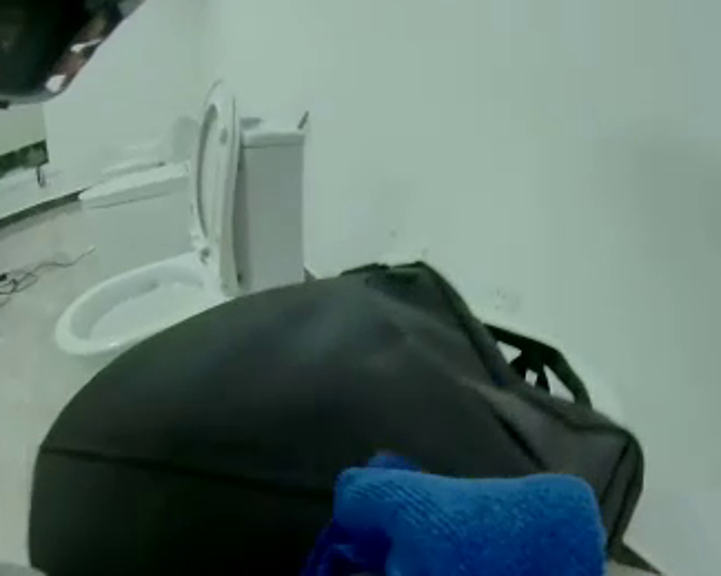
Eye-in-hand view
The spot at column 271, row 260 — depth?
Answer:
31.0 in
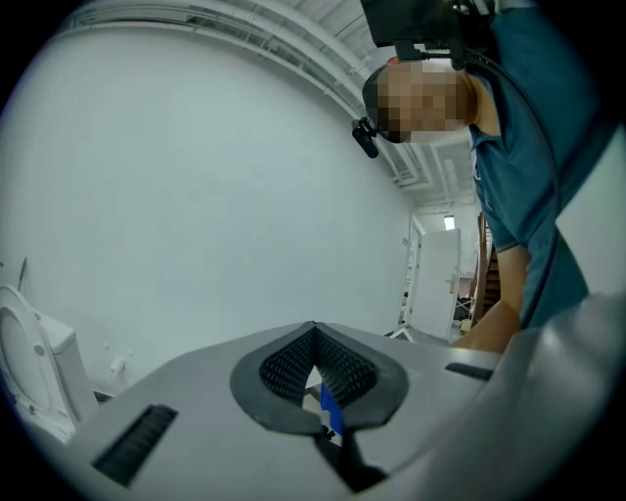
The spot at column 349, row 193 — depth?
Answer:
47.8 in
